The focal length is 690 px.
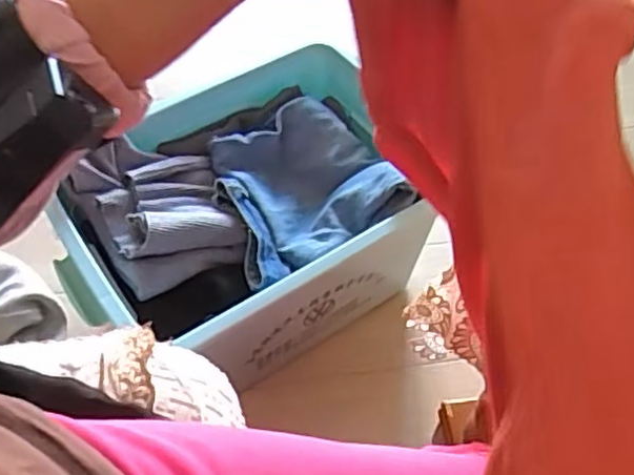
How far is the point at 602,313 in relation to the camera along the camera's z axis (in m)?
0.189

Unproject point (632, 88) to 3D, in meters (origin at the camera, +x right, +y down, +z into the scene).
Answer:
(0.618, -0.291, 1.340)

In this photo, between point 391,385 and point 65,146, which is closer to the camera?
point 65,146

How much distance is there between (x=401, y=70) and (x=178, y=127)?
2.152 ft

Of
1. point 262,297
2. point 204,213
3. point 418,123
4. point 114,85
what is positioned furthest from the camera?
point 204,213

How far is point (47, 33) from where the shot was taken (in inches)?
10.65

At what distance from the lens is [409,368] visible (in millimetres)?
975

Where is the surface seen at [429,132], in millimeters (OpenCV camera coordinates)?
(55, -51, 335)

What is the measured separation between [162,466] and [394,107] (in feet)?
0.853

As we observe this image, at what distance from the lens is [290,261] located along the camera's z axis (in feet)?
2.682

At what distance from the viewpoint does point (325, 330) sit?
0.949 m

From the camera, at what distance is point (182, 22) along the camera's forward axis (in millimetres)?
295

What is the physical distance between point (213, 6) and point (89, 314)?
20.06 inches

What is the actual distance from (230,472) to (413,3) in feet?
1.001

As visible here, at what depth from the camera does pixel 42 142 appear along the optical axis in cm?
24.9

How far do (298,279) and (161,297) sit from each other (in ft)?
0.542

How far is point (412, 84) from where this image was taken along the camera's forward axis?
1.014ft

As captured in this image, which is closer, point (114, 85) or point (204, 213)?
point (114, 85)

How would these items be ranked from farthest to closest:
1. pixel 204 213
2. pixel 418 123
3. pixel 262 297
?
pixel 204 213
pixel 262 297
pixel 418 123

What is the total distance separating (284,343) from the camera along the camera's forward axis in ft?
2.937

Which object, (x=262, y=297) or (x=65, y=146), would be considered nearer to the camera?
(x=65, y=146)

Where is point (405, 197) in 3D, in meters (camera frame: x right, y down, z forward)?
(0.103, -0.047, 0.798)

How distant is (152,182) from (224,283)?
159mm
